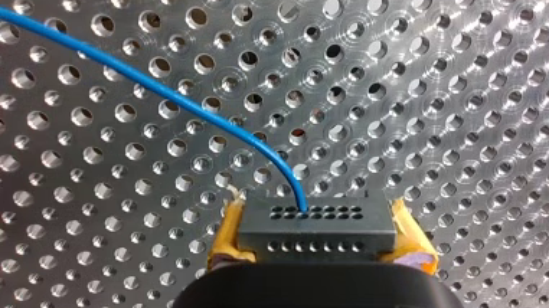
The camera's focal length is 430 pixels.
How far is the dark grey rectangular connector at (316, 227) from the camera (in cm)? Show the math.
True size: about 4.0 cm
Edges: (239, 227), (392, 227)
Size in pixels = 392 - 239 = 153 px
Depth = focal length * true size / size in pixels = 430 * 4.0 / 153 = 11.2 cm
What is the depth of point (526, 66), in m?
0.214
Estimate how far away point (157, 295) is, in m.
0.256
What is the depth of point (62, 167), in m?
0.214
